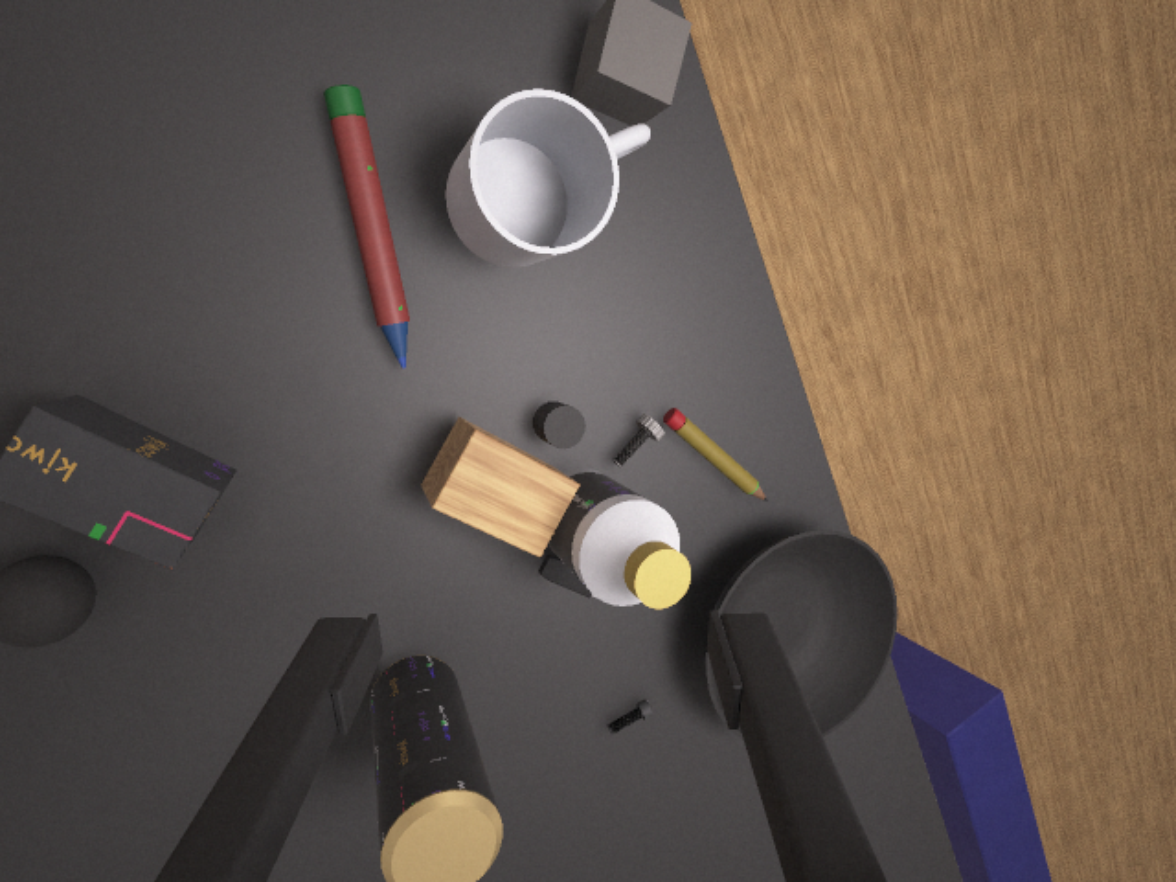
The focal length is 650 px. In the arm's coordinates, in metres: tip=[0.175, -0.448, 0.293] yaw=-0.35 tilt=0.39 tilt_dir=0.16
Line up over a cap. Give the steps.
Cap: at (559, 425)
Spot straight below the gripper: (425, 448)
Gap right in the picture ≈ 0.076 m
Gap up in the picture ≈ 0.014 m
Picture right, in the arm's axes = (cos(yaw), sin(yaw)) = (cos(-0.35), sin(-0.35)) = (0.939, -0.343)
Picture up, in the arm's axes = (-sin(yaw), cos(yaw)) = (0.343, 0.939)
Move = gap right × picture right + gap up × picture up = 0.076 × (0.939, -0.343) + 0.014 × (0.343, 0.939) = (0.076, -0.013) m
Target = tip + move = (0.175, -0.448) + (0.076, -0.013) = (0.251, -0.461) m
Distance to move = √(0.076² + (-0.013)²) = 0.077 m
Lined up already (within 0.02 m)? 0.077 ≥ 0.02, so no
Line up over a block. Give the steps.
Block: at (498, 487)
Spot straight below the gripper: (425, 448)
Gap right in the picture ≈ 0.032 m
Gap up in the picture ≈ -0.014 m
Picture right, in the arm's axes = (cos(yaw), sin(yaw)) = (cos(-0.35), sin(-0.35)) = (0.939, -0.343)
Picture up, in the arm's axes = (-sin(yaw), cos(yaw)) = (0.343, 0.939)
Move = gap right × picture right + gap up × picture up = 0.032 × (0.939, -0.343) + (-0.014) × (0.343, 0.939) = (0.025, -0.024) m
Target = tip + move = (0.175, -0.448) + (0.025, -0.024) = (0.200, -0.472) m
Distance to move = √(0.025² + (-0.024)²) = 0.035 m
Lined up already (within 0.02 m)? 0.035 ≥ 0.02, so no
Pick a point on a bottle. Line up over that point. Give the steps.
Bottle: at (620, 544)
Spot straight below the gripper: (425, 448)
Gap right in the picture ≈ 0.081 m
Gap up in the picture ≈ -0.036 m
Picture right, in the arm's axes = (cos(yaw), sin(yaw)) = (cos(-0.35), sin(-0.35)) = (0.939, -0.343)
Picture up, in the arm's axes = (-sin(yaw), cos(yaw)) = (0.343, 0.939)
Move = gap right × picture right + gap up × picture up = 0.081 × (0.939, -0.343) + (-0.036) × (0.343, 0.939) = (0.064, -0.062) m
Target = tip + move = (0.175, -0.448) + (0.064, -0.062) = (0.239, -0.510) m
Distance to move = √(0.064² + (-0.062)²) = 0.089 m
Lined up already (within 0.02 m)? 0.089 ≥ 0.02, so no
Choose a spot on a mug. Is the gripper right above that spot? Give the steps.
Mug: at (537, 179)
Spot straight below the gripper: (425, 448)
Gap right in the picture ≈ 0.070 m
Gap up in the picture ≈ 0.155 m
Picture right, in the arm's axes = (cos(yaw), sin(yaw)) = (cos(-0.35), sin(-0.35)) = (0.939, -0.343)
Picture up, in the arm's axes = (-sin(yaw), cos(yaw)) = (0.343, 0.939)
Move = gap right × picture right + gap up × picture up = 0.070 × (0.939, -0.343) + 0.155 × (0.343, 0.939) = (0.119, 0.122) m
Target = tip + move = (0.175, -0.448) + (0.119, 0.122) = (0.294, -0.326) m
Distance to move = √(0.119² + 0.122²) = 0.170 m
Lined up (within 0.02 m)? 0.170 ≥ 0.02, so no
